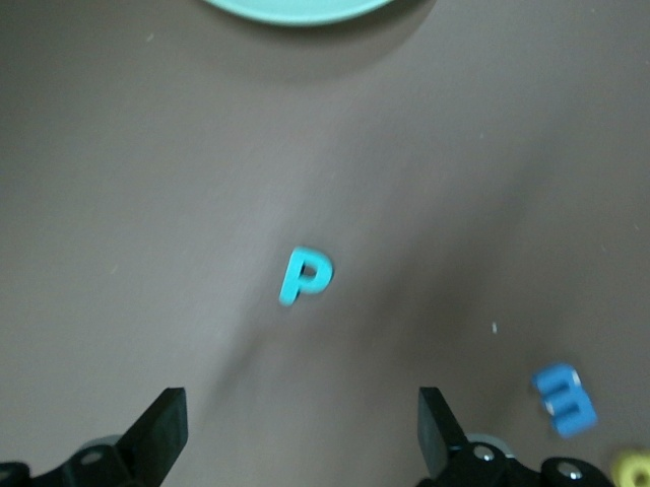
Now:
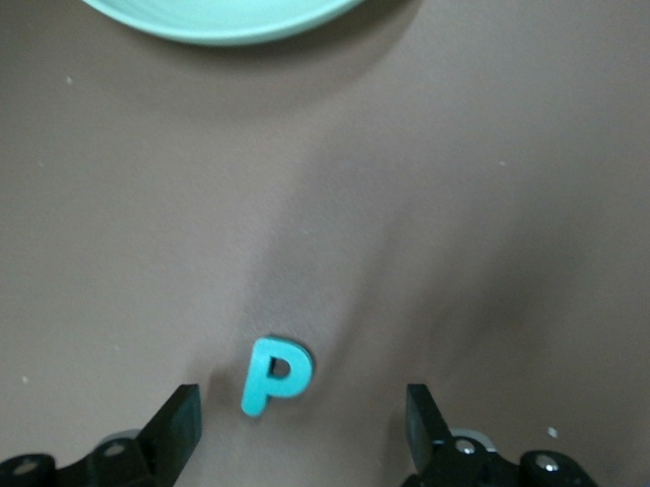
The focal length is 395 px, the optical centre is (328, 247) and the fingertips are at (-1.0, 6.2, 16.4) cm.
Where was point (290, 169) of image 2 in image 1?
[324, 126]
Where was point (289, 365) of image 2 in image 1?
[315, 270]
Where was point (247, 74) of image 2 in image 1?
[294, 48]
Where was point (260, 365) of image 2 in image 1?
[294, 268]
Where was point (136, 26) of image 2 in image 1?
[209, 1]
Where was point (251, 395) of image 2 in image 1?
[286, 289]
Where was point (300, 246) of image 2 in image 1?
[328, 184]
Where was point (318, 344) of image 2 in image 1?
[338, 255]
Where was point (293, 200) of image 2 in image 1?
[324, 149]
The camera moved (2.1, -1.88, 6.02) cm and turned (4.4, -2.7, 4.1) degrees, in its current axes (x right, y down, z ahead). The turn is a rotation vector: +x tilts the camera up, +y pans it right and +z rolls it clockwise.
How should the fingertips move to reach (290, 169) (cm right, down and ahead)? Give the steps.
In image 1: (324, 126)
Lens distortion: small
Corrected for the turn = (324, 126) rotated by (-4.4, 2.7, -4.1) degrees = (335, 158)
Shift in x = 335 - 290 = 45 px
Pixels from centre = 335 - 328 = 7 px
Depth = (focal length * move right - pixels from centre * move ahead) / shift = (395 * 2.1 - 7 * 6.02) / 45 = (829.5 - 42.14) / 45 = 787.36 / 45 = 17.5 cm
Right of the camera = (x - centre x) * depth / focal length = (290 - 328) * 17.5 / 395 = -1.7 cm
Down from the camera = (y - centre y) * depth / focal length = (169 - 247) * 17.5 / 395 = -3.5 cm
From the fingertips = (right, down, depth) - fingertips = (-1.7, -3.5, 17.5) - (-1.0, 6.2, 16.4) = (-0.7, -9.7, 1.1) cm
Is that point where the fingertips would close? no
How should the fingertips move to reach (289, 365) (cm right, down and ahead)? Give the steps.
In image 1: (315, 270)
Lens distortion: small
Corrected for the turn = (315, 270) rotated by (-4.4, 2.7, -4.1) degrees = (336, 301)
Shift in y = 301 - 365 = -64 px
Pixels from centre = 301 - 247 = 54 px
Depth = (focal length * move down - pixels from centre * move ahead) / shift = (395 * (-1.88) - 54 * 6.02) / (-64) = (-742.6 - 325.08) / (-64) = -1067.68 / (-64) = 16.7 cm
Right of the camera = (x - centre x) * depth / focal length = (289 - 328) * 16.7 / 395 = -1.6 cm
Down from the camera = (y - centre y) * depth / focal length = (365 - 247) * 16.7 / 395 = 5.0 cm
From the fingertips = (right, down, depth) - fingertips = (-1.6, 5.0, 16.7) - (-1.0, 6.2, 16.4) = (-0.6, -1.2, 0.3) cm
Is that point where the fingertips would close? maybe
